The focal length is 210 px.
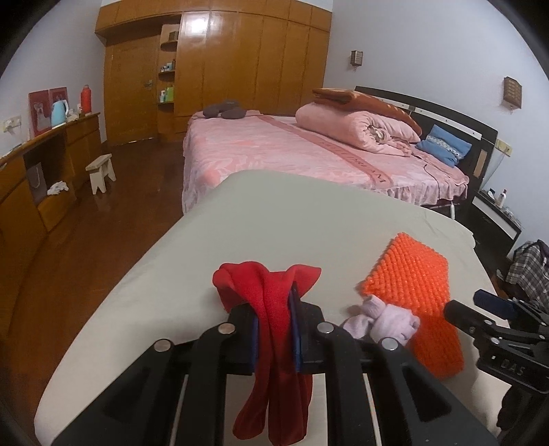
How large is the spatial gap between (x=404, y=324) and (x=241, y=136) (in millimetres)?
998

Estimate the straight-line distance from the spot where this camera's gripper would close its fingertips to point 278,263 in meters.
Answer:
0.101

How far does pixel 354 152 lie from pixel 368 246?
2.717 feet

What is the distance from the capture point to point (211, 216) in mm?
288

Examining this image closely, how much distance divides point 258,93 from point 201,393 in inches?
130.54

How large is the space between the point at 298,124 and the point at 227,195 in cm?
126.5

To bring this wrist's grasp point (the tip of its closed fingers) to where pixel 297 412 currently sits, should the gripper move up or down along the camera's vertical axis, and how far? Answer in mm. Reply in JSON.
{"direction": "down", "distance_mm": 44}

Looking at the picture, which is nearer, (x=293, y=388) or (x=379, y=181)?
(x=293, y=388)

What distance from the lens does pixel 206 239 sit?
24.8 centimetres

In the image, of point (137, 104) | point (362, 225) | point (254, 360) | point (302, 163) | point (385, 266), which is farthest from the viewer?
point (137, 104)

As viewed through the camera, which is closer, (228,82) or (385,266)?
(385,266)

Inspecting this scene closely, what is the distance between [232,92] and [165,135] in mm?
1172

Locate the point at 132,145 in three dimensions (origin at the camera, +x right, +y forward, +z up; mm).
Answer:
(-2193, 2491, 1356)

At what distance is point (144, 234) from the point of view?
1069mm

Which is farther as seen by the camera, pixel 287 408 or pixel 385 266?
pixel 385 266

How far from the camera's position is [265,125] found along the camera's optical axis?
1.297 metres

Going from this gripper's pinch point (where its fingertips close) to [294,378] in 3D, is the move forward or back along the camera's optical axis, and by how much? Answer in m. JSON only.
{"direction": "back", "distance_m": 0.057}

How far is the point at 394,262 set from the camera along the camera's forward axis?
22.0cm

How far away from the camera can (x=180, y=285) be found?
0.191m

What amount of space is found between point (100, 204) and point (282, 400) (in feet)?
5.972

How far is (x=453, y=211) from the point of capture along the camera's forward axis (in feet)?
3.452

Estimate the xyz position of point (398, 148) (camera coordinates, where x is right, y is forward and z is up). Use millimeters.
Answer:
(801, 1108, 550)

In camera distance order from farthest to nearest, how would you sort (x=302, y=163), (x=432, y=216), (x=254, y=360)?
1. (x=302, y=163)
2. (x=432, y=216)
3. (x=254, y=360)

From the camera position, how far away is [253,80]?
96.03 inches

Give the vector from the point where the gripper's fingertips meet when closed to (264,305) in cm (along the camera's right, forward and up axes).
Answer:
(-0.5, -3.7, 0.1)

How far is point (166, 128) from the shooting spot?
2543 millimetres

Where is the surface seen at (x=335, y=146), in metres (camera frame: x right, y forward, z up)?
(0.307, 0.966, 0.439)
